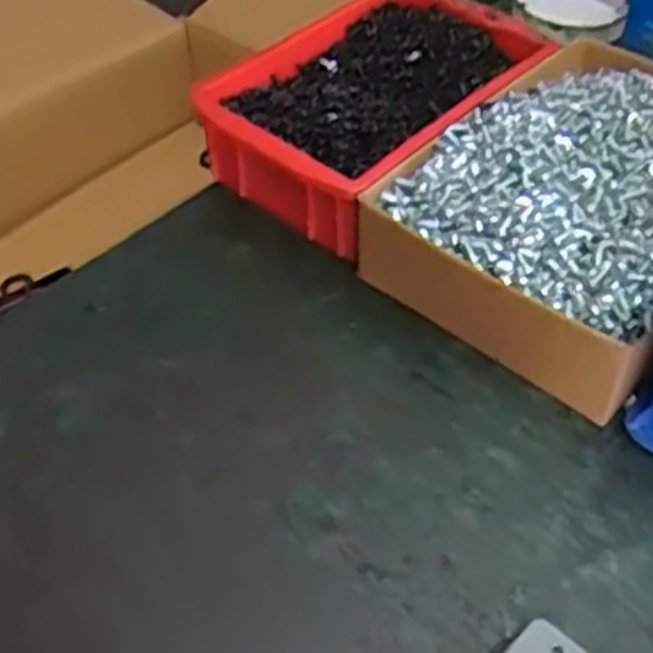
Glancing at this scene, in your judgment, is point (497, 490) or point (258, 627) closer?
point (258, 627)

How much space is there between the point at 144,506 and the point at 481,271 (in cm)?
18.9

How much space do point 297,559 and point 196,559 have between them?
4.4 cm

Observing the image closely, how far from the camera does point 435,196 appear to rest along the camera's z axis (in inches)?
18.80

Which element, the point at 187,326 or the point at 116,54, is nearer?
the point at 187,326

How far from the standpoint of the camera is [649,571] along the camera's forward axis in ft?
1.29

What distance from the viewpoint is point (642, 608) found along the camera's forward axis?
0.38 metres

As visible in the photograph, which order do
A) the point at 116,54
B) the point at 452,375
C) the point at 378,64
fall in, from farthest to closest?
the point at 116,54
the point at 378,64
the point at 452,375

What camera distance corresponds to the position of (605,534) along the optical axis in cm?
40.6

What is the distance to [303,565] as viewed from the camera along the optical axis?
40.3 centimetres

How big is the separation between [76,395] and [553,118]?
30.0cm

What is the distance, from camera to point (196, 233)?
0.54m

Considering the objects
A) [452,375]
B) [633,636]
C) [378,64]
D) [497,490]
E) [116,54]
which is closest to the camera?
[633,636]

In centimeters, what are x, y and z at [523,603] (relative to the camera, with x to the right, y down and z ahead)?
(8.3, 11.7, 38.8)

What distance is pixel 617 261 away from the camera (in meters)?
0.44

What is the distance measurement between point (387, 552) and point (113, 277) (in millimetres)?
221

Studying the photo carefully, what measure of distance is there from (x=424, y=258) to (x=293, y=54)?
189mm

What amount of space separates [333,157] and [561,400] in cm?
18.4

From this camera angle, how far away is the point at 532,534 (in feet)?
1.33

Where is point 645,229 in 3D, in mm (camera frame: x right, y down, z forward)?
(155, -47, 453)

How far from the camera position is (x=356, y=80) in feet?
1.89

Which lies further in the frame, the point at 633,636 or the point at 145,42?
the point at 145,42

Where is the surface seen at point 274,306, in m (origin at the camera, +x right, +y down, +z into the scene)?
(-0.028, -0.011, 0.504)
